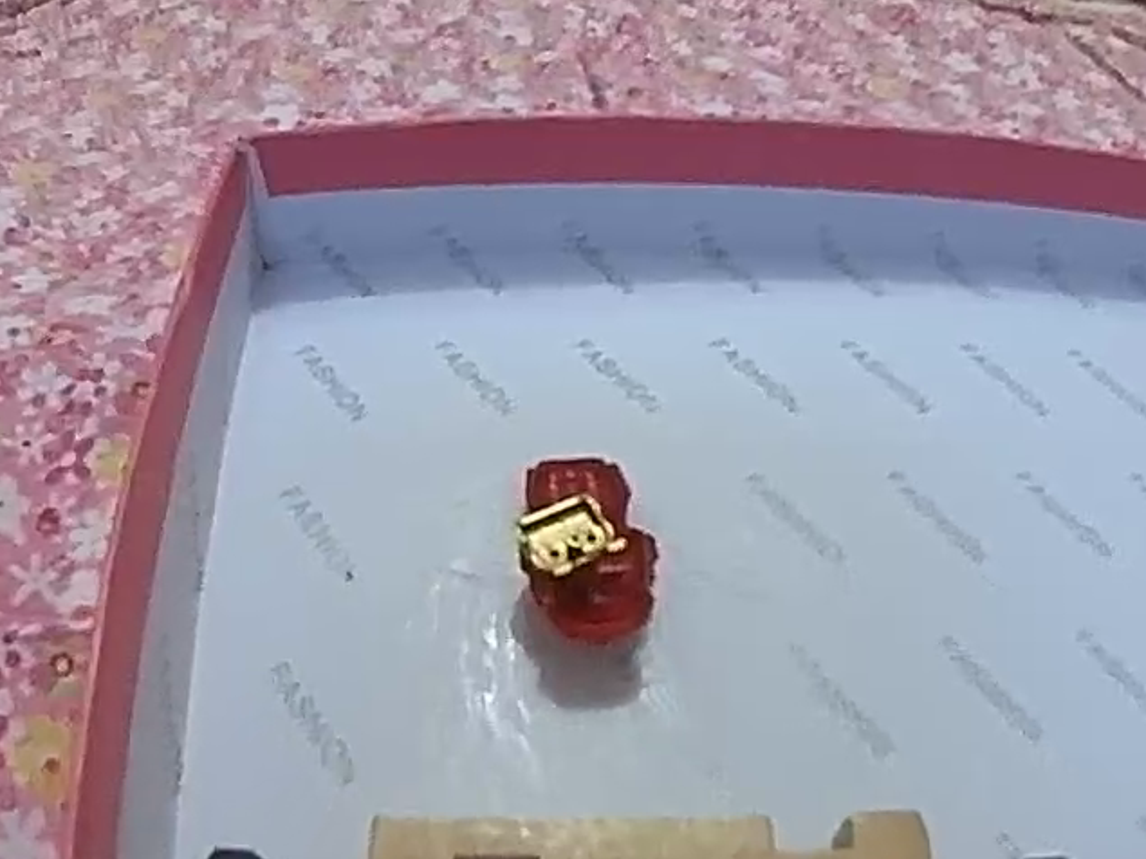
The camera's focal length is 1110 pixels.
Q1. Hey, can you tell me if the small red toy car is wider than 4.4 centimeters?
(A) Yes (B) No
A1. B

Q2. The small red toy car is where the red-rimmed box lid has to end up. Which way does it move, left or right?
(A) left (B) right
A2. B

